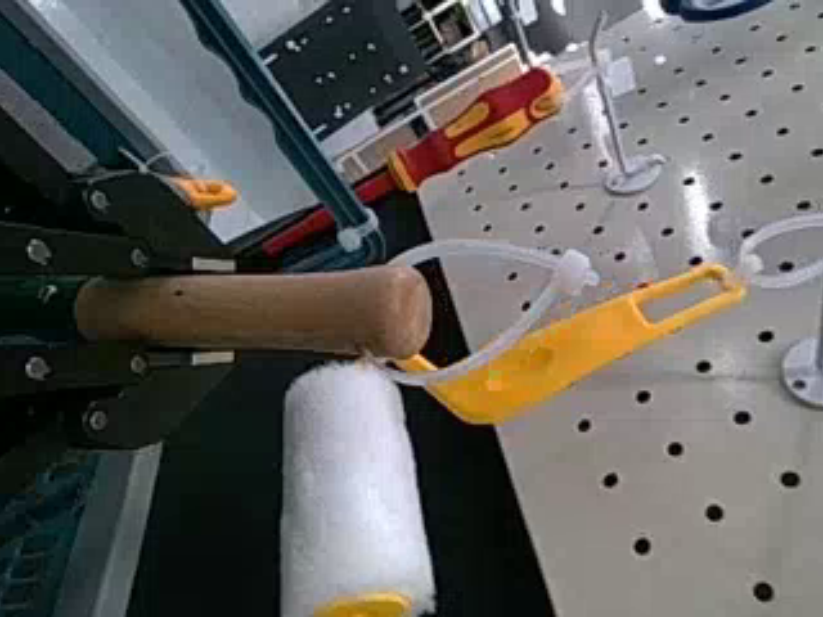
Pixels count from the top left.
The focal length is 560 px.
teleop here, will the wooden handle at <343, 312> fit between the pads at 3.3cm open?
yep
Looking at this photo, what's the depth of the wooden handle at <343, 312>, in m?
0.104
